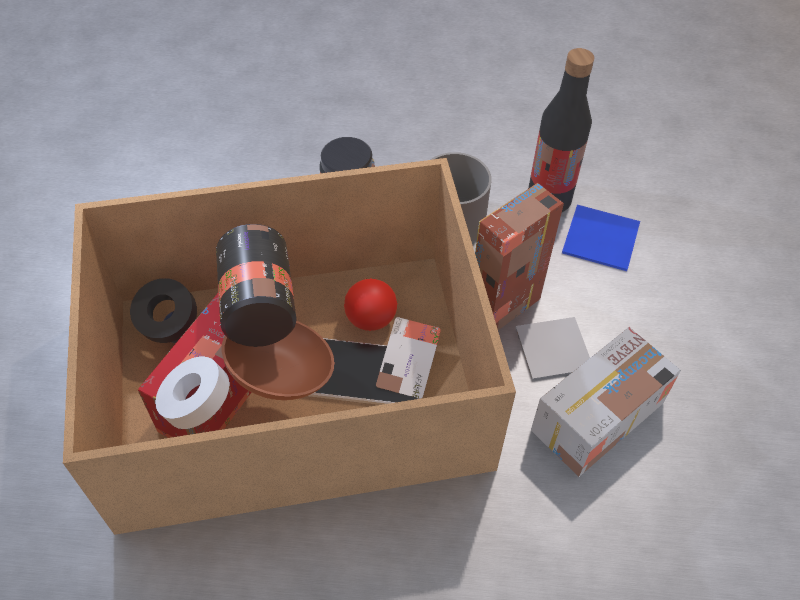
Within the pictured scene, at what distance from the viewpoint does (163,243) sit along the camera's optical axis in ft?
3.18

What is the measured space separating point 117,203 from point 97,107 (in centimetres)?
40.0

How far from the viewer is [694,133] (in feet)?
4.01

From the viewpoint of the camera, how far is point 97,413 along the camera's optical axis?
844 millimetres

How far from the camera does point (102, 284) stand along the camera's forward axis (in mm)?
945

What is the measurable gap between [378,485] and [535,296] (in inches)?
11.94

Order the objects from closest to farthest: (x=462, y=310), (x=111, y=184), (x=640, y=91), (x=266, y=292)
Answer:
(x=266, y=292)
(x=462, y=310)
(x=111, y=184)
(x=640, y=91)

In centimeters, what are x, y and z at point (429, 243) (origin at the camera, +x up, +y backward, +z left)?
(6.9, -105.7, -3.6)

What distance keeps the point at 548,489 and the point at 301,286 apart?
1.250 ft

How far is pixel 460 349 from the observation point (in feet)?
3.25

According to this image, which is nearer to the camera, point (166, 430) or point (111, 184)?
point (166, 430)

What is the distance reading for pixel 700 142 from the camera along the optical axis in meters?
1.21

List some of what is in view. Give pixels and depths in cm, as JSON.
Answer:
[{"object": "bowl", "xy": [282, 365], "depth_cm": 89.5}]

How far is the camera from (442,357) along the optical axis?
998mm

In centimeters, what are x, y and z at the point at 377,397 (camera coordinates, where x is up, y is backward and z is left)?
(-10.8, -95.7, 2.5)

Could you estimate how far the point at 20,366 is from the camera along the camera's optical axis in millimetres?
989

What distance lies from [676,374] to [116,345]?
61.4cm
